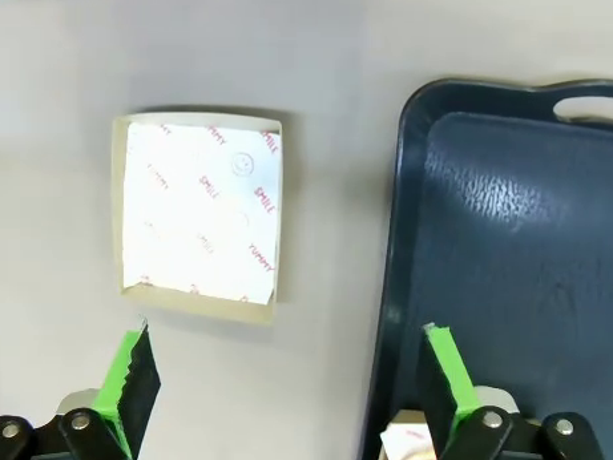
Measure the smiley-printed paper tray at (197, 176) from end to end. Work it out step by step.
Real size ≈ 15.5 cm
Edge pixels: (197, 113), (197, 313)
Size in pixels = 313 - 113 = 200 px
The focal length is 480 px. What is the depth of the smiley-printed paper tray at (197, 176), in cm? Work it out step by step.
Depth = focal length * real size / size in pixels = 480 * 15.5 / 200 = 37.2 cm
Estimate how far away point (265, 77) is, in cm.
33.5
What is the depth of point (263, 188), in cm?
35.0
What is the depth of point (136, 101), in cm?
36.7
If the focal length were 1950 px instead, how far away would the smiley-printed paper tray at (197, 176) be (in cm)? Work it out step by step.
Depth = focal length * real size / size in pixels = 1950 * 15.5 / 200 = 151.1 cm
